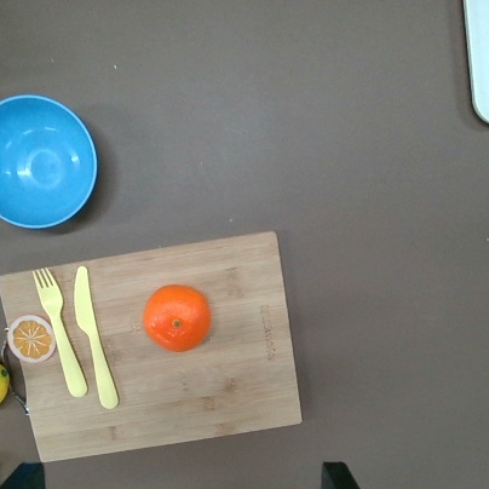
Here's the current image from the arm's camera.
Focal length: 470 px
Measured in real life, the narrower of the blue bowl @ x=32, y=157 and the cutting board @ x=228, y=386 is the blue bowl.
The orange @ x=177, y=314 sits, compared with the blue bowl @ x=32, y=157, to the right in the photo.
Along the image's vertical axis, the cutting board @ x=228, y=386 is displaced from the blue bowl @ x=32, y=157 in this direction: down.
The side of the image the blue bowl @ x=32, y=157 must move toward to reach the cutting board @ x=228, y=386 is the right.
